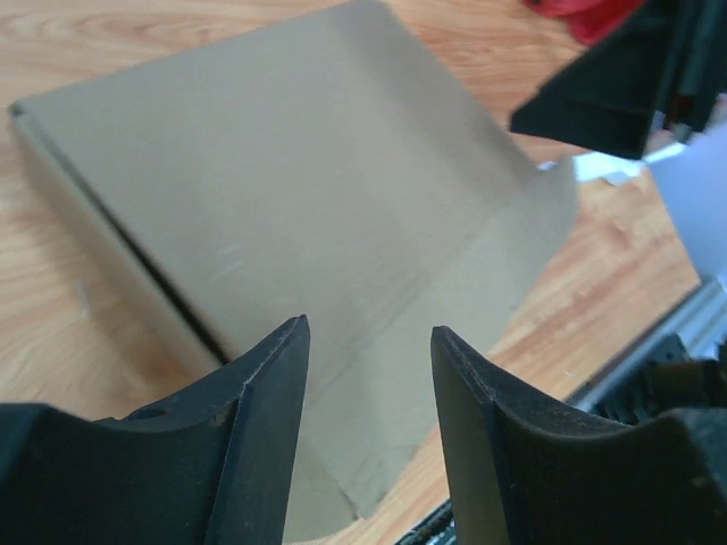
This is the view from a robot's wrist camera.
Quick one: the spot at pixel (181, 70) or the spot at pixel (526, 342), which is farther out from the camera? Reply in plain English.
Measured from the camera, the farther of the spot at pixel (526, 342) and the spot at pixel (181, 70) is the spot at pixel (526, 342).
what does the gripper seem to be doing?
probably opening or closing a box flap
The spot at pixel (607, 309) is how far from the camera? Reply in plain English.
In this image, the depth of the spot at pixel (607, 309) is roughly 48.9 cm.
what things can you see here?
there's a brown cardboard box with a flap, a wooden surface, dark gripper fingers, something red at the top and some blurry black stuff on the right.
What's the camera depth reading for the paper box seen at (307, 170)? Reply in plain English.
The scene depth at the paper box seen at (307, 170) is 23.6 cm.
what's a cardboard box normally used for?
storing or shipping things
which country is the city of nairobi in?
nairobi is in kenya.
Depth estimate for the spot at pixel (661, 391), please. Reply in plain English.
The camera sees the spot at pixel (661, 391) at a depth of 45.5 cm.
